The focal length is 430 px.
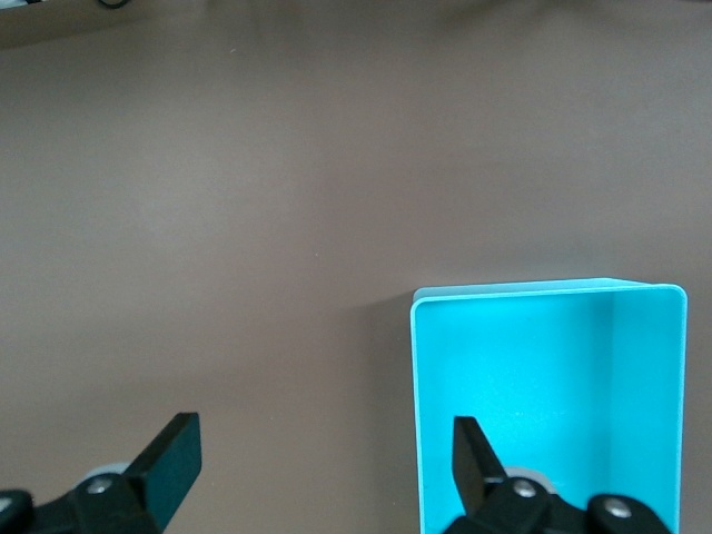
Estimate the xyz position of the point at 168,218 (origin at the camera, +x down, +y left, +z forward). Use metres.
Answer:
(-0.057, 0.216, 0.487)

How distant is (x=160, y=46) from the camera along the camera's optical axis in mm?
464

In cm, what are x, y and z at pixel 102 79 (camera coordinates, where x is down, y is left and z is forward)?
(-21.0, 28.3, 47.2)

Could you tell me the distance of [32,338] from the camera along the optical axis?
1.688 ft

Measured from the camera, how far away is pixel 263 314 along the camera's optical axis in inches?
19.50

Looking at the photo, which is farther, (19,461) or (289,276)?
(19,461)

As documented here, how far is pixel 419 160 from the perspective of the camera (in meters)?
0.464

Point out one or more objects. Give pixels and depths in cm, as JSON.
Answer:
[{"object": "bin", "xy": [534, 379], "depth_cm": 48.0}]

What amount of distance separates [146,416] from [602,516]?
0.543 m

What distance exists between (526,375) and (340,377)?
210 millimetres

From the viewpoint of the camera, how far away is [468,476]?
127 mm

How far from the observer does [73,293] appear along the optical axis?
0.505 meters

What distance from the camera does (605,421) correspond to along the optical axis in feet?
1.564

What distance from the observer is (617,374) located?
459 mm

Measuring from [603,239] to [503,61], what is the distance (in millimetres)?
218

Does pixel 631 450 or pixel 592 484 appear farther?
pixel 592 484

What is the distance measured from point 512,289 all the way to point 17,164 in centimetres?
56.7

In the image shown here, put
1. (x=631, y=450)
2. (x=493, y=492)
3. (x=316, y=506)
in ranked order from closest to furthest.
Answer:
(x=493, y=492), (x=631, y=450), (x=316, y=506)
